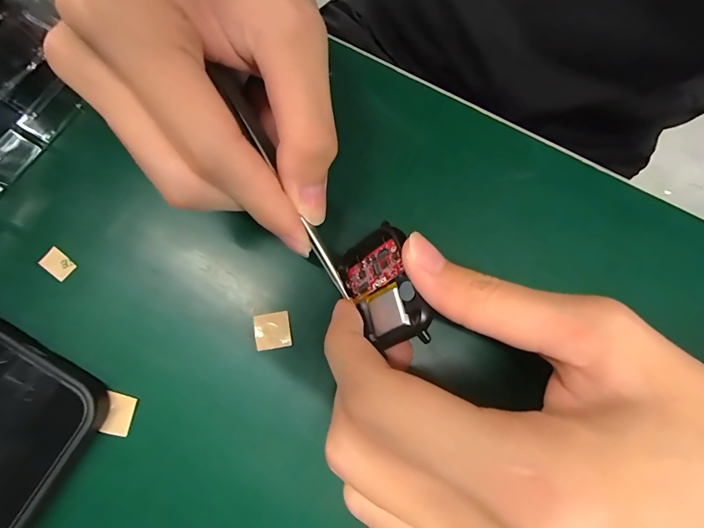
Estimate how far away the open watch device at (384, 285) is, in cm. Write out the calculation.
Endpoints: (383, 221), (426, 343)
True size ~ 5.1 cm
Size in the image = sqrt((426 - 383)**2 + (343 - 221)**2) = 129 px
Focal length ~ 340 px
Distance from the camera = focal length * true size / size in the image = 340 * 5.1 / 129 = 13.4 cm
